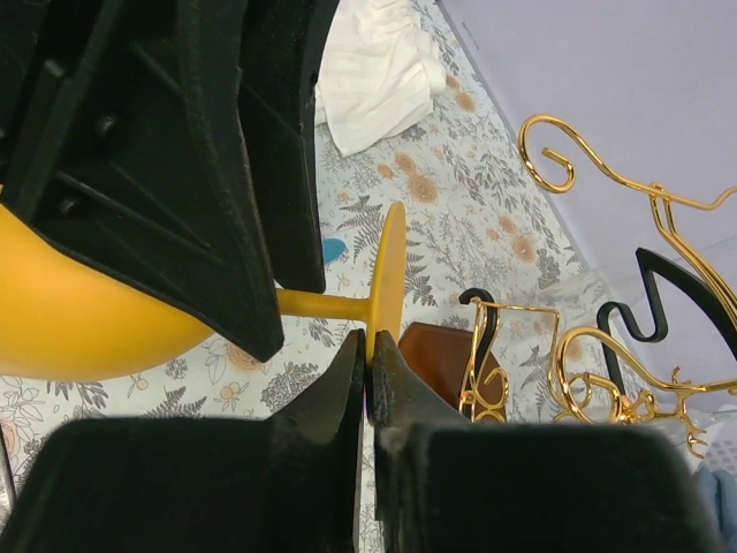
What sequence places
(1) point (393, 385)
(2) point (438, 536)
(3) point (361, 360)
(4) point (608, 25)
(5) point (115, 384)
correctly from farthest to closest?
(4) point (608, 25) → (5) point (115, 384) → (3) point (361, 360) → (1) point (393, 385) → (2) point (438, 536)

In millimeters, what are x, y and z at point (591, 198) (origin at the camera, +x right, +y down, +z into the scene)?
(334, -127, 684)

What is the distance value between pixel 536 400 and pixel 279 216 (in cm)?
46.9

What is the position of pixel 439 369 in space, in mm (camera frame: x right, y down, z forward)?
(71, 93, 478)

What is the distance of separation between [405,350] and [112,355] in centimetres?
34.7

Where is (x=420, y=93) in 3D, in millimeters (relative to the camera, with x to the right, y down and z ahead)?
(64, -248, 594)

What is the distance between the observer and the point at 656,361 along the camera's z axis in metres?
0.661

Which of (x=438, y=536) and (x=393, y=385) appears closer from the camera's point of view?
(x=438, y=536)

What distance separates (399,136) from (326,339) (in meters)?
0.313

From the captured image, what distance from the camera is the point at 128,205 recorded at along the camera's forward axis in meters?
0.118

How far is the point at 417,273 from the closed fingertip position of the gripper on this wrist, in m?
0.386

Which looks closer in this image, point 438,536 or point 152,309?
point 438,536

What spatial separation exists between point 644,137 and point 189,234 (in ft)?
2.170

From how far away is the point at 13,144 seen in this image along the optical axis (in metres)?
0.111

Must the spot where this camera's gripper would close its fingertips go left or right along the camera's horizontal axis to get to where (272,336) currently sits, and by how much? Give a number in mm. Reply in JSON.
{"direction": "left", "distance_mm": 30}

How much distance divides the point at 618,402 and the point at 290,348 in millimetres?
274

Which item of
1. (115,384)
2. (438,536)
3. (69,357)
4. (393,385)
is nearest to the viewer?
(438,536)

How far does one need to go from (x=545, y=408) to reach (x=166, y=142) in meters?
0.534

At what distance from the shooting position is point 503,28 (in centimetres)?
73.2

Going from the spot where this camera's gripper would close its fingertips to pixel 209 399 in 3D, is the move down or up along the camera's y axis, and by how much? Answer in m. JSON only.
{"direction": "down", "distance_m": 0.080}

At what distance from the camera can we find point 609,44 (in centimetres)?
61.0

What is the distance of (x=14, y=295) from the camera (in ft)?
0.426

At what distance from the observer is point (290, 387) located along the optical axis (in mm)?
411

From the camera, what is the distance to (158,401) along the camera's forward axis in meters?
0.359

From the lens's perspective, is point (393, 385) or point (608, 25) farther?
point (608, 25)

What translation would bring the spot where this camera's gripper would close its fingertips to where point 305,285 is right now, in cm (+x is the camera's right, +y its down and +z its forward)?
(-2.5, -1.7, 2.4)

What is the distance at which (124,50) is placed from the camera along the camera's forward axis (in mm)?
94
